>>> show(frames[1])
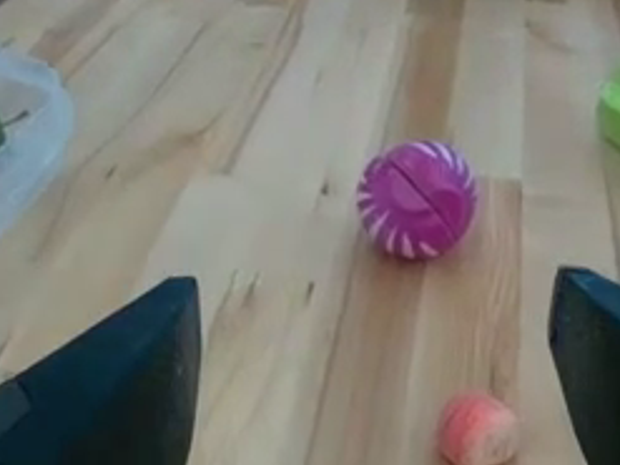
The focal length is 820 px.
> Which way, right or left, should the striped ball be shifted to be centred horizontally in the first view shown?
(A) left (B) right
A
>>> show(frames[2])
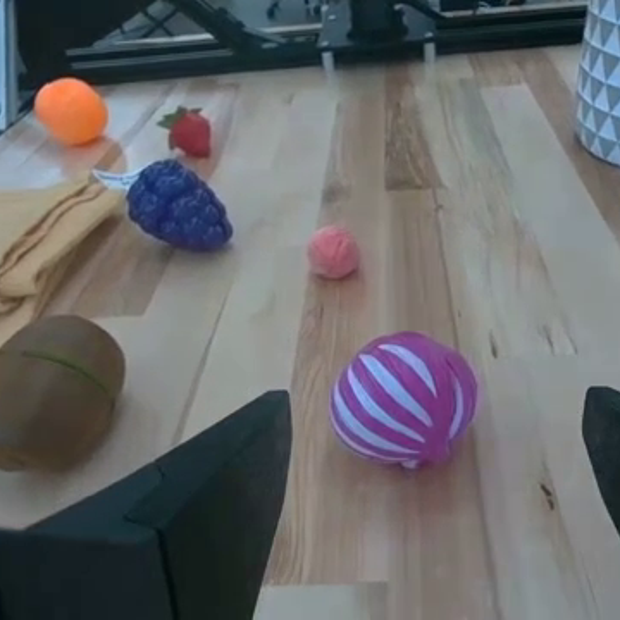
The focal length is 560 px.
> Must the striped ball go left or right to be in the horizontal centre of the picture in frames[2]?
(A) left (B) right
A
